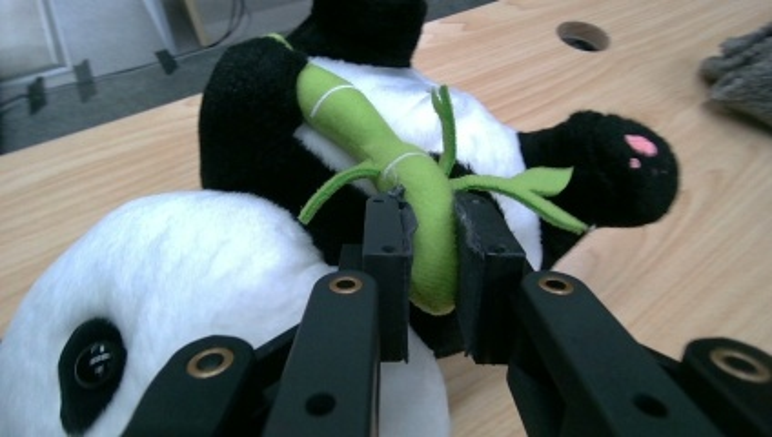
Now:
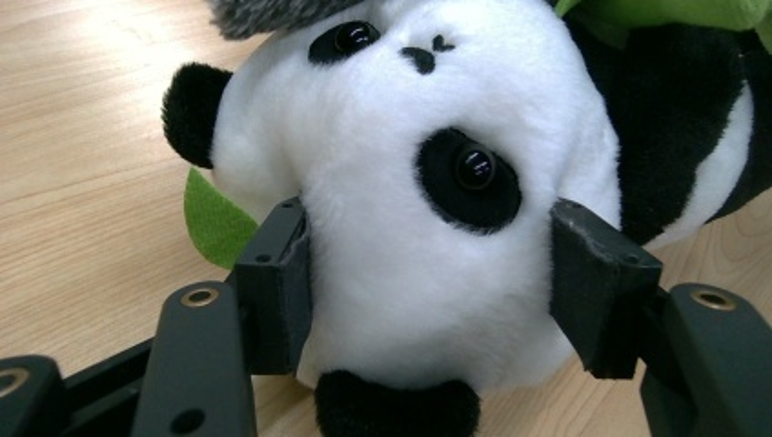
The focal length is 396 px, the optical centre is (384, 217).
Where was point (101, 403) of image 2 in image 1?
on the gripper
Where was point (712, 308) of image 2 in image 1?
on the gripper
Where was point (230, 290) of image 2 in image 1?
on the gripper
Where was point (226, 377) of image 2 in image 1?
on the gripper
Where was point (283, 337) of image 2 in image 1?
on the gripper
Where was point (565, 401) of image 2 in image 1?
out of view
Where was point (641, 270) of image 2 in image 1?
on the gripper
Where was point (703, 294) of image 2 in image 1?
on the gripper
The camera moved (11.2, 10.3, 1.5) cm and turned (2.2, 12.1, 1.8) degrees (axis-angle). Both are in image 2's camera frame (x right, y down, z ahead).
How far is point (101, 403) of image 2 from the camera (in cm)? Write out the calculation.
Match in image 1: it moves with the camera, so can't triangulate
Depth ≈ 5.7 cm
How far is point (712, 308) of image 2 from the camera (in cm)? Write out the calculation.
Match in image 1: it moves with the camera, so can't triangulate
Depth ≈ 6.1 cm
